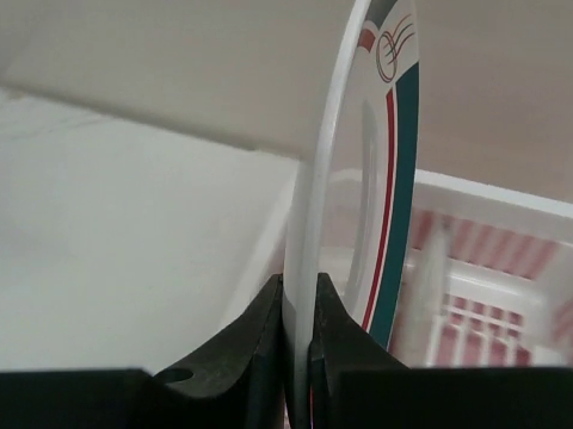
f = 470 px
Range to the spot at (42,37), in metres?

The spot at (42,37) sits about 0.663m away.

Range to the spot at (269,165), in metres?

The spot at (269,165) sits about 0.663m away.

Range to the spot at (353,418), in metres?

The spot at (353,418) sits about 0.031m away.

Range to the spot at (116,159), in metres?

The spot at (116,159) sits about 0.694m away.

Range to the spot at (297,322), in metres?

The spot at (297,322) sits about 0.103m away.

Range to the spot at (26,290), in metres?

The spot at (26,290) sits about 0.589m away.

